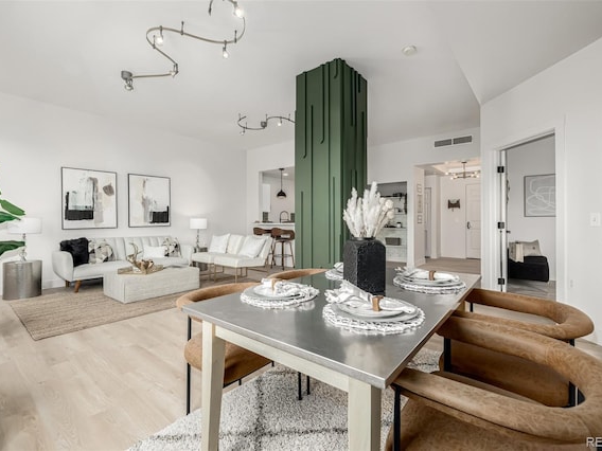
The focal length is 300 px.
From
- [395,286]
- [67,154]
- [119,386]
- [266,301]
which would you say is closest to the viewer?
[266,301]

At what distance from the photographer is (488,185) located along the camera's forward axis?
3.72 meters

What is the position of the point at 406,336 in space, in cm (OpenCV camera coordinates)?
(29, 31, 83)

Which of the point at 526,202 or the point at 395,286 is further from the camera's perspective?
the point at 526,202

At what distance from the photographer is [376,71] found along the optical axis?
349 centimetres

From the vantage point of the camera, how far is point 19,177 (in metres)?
4.62

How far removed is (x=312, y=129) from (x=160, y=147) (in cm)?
414

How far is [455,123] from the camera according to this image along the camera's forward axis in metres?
5.29

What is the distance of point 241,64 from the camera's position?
3.44 metres

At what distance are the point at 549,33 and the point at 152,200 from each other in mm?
6186

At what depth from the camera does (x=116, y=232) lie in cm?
558

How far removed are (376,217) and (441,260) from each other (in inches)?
281

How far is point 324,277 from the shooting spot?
5.59 feet

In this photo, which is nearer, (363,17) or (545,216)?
(363,17)

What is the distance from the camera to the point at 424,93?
4126 mm

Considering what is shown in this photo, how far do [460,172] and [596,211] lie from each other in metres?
5.92

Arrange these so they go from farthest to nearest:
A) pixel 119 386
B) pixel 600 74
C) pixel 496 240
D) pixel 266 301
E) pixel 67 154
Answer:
pixel 67 154 > pixel 496 240 > pixel 600 74 > pixel 119 386 > pixel 266 301

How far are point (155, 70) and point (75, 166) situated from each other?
2.55 meters

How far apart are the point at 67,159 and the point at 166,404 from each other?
16.0ft

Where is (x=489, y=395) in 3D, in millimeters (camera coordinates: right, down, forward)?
(423, 382, 663)

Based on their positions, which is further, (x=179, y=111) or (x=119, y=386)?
(x=179, y=111)

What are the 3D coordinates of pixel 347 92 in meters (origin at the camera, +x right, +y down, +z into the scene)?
(0.49, -1.40, 3.20)

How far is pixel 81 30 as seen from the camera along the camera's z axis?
9.72 feet
